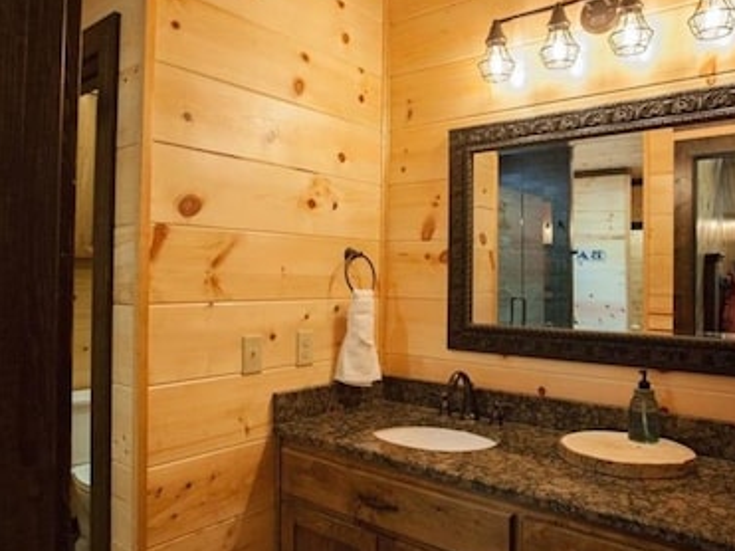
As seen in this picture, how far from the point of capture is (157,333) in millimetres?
1532

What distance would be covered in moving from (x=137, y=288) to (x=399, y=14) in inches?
56.8

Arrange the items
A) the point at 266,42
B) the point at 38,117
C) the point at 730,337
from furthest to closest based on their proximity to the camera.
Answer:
the point at 266,42 → the point at 730,337 → the point at 38,117

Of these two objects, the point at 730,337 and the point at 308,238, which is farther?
the point at 308,238

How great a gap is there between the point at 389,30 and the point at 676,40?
1.05 m

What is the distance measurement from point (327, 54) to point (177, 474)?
56.6 inches

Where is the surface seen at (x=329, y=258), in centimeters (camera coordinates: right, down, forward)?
(-13, -6, 203)

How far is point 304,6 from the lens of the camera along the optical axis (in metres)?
1.92

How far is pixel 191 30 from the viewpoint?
160cm

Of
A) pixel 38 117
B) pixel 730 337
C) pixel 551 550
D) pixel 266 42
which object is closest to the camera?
pixel 38 117

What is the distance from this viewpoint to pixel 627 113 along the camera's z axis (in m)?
1.68

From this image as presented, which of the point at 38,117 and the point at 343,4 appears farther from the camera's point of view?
the point at 343,4

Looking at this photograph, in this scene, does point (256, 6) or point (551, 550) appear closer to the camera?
point (551, 550)

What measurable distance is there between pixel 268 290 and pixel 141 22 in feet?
2.71

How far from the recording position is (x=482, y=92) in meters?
1.99

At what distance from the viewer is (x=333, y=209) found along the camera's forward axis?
2.04m

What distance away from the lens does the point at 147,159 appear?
4.94ft

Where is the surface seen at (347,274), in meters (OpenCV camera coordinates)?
(-0.07, 0.00, 2.10)

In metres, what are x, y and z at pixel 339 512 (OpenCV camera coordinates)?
(-0.08, 0.68, 1.66)

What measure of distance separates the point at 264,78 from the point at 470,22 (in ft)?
2.54

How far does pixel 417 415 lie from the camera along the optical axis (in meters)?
2.03

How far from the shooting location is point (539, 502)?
4.19ft

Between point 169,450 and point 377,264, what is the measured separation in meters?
1.01
